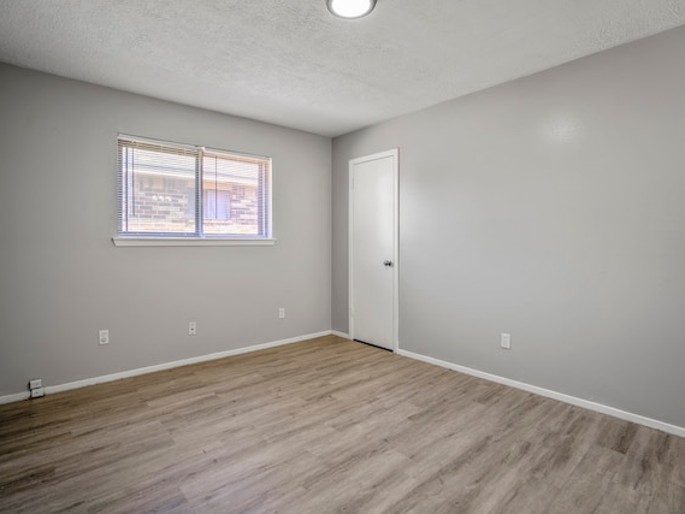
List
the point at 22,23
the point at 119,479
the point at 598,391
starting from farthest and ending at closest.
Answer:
the point at 598,391 > the point at 22,23 > the point at 119,479

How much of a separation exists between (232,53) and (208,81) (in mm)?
549

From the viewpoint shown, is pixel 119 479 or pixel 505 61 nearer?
pixel 119 479

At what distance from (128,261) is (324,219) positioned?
2346mm

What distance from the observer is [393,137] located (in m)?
4.07

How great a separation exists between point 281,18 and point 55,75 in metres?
2.03

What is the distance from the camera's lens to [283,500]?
1.73 m

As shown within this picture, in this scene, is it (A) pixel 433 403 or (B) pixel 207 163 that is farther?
(B) pixel 207 163

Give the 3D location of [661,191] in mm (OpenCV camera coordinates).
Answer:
(2057, -420, 2450)

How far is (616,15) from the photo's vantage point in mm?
2217

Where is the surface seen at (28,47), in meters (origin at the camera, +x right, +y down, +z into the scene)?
(-2.15, -1.44, 2.46)

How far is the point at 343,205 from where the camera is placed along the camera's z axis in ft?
15.3

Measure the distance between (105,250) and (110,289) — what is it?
34 centimetres

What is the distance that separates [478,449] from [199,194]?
10.6ft

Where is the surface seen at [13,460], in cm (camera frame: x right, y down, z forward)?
(-183, 113, 199)

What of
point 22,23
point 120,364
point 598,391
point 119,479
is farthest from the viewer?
point 120,364

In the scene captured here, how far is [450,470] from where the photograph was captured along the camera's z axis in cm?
199

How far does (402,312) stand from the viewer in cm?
402

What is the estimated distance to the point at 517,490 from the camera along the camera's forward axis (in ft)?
6.03

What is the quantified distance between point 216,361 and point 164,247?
1255 millimetres

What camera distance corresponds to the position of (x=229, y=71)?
2844 mm

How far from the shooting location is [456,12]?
7.12 ft

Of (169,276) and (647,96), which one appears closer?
(647,96)
